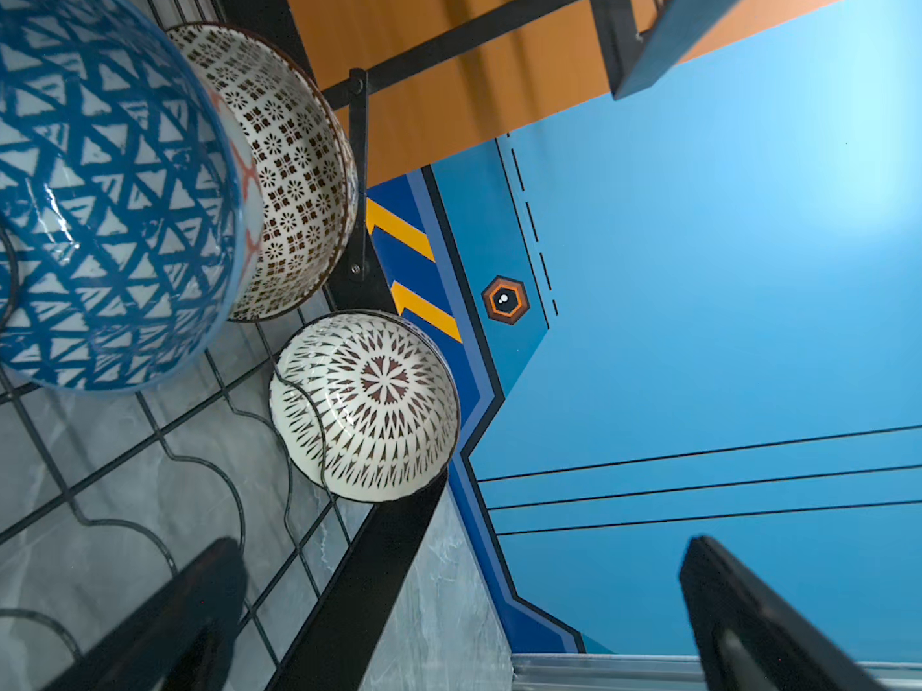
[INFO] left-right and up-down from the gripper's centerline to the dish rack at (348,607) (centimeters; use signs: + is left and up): +7.0, -15.5
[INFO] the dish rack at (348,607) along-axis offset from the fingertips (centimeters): 8.5
